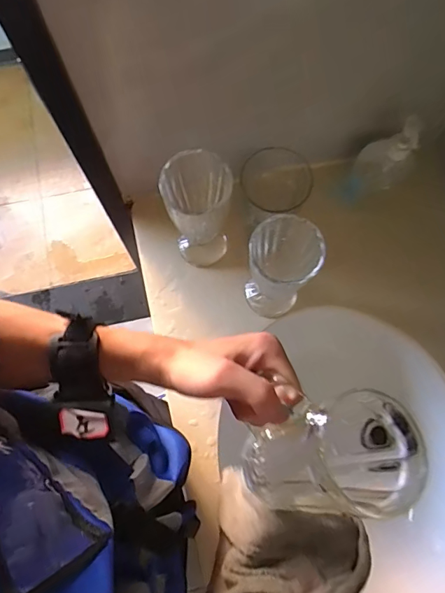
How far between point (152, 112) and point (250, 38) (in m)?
0.134

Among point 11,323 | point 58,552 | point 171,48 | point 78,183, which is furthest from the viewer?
point 78,183

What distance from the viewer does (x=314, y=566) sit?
1.228ft

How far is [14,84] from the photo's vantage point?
5.214ft

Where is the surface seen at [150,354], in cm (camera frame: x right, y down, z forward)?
(-5.3, 4.3, 32.0)

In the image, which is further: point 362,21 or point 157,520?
point 362,21

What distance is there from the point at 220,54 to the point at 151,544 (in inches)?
18.71

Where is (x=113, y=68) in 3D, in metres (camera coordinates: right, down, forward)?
(-0.108, -0.227, 0.429)

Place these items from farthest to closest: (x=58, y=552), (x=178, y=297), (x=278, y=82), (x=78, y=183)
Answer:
1. (x=78, y=183)
2. (x=178, y=297)
3. (x=278, y=82)
4. (x=58, y=552)

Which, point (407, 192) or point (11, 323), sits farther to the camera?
point (407, 192)

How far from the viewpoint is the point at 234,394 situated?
285mm

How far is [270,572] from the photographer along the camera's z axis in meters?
0.380

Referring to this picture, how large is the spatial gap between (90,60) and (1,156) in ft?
4.357

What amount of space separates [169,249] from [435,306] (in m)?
0.400

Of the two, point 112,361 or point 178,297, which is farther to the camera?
point 178,297

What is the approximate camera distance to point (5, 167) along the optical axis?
1.530m

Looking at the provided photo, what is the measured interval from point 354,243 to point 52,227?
3.756 ft

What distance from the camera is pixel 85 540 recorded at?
0.830 ft

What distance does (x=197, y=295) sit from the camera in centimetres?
62.6

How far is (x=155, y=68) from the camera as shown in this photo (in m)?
0.439

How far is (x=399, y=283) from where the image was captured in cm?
64.5

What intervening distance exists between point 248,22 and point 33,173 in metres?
1.341

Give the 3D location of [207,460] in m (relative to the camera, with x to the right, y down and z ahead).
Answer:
(-0.020, 0.216, 0.566)
